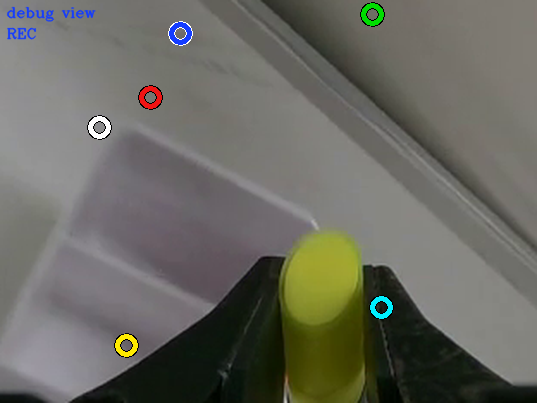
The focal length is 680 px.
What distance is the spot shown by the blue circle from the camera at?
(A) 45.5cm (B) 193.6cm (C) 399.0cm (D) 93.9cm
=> (A)
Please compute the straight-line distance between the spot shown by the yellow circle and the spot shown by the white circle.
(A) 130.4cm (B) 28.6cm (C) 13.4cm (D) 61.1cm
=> (C)
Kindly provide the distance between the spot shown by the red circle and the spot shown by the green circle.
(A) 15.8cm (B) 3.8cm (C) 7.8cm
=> (A)
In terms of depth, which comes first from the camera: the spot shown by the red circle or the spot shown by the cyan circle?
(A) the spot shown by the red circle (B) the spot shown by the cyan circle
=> (B)
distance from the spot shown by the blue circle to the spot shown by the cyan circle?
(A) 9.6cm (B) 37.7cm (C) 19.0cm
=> (B)
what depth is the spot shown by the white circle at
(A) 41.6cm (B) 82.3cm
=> (A)
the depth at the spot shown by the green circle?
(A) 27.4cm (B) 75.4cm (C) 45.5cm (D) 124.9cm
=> (C)
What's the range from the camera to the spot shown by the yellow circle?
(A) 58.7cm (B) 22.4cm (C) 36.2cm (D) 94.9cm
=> (C)
